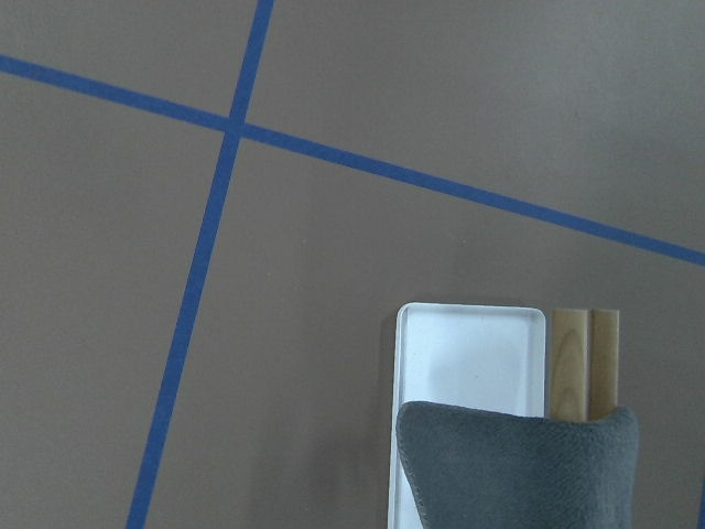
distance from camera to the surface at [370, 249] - 339 millimeters
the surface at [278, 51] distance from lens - 334 millimeters
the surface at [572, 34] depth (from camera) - 386 millimeters
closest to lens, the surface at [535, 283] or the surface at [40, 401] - the surface at [40, 401]
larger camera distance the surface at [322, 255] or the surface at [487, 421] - the surface at [322, 255]
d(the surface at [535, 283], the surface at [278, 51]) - 237 millimeters
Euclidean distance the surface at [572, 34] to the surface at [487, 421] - 309 millimeters
